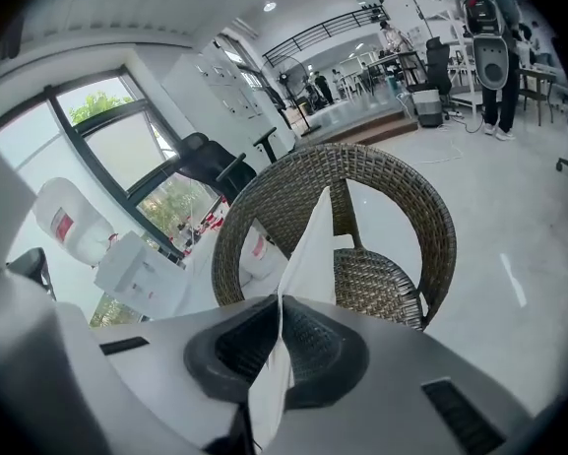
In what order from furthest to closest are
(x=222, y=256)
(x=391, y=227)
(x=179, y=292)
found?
(x=391, y=227), (x=179, y=292), (x=222, y=256)

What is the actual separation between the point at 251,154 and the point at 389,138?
169.4 centimetres

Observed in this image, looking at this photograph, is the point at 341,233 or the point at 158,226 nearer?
the point at 341,233

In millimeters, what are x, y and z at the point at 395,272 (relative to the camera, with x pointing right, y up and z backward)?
(278, -114, -316)

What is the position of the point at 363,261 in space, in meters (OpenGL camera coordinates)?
(0.222, -0.096, -0.383)

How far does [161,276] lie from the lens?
598 millimetres

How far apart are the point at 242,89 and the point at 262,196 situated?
189.3 cm

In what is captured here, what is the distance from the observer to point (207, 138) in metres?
1.075

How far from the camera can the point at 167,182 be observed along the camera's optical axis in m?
1.294

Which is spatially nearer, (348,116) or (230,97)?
(230,97)

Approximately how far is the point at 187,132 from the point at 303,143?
5.830ft

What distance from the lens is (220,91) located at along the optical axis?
1033 millimetres

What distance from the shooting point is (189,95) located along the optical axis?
3.141 ft

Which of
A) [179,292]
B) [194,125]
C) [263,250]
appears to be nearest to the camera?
[179,292]

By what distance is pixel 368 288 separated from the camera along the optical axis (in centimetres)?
33.2

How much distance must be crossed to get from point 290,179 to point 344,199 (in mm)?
150

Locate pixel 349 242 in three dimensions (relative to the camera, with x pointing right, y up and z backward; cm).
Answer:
(20.8, -4.9, -44.7)

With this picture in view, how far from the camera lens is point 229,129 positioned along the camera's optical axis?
120.9cm

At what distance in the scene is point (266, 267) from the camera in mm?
1042

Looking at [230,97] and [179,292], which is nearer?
[179,292]

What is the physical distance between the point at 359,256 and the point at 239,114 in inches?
62.47

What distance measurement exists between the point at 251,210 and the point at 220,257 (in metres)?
0.165

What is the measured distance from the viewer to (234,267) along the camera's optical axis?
16.82 inches
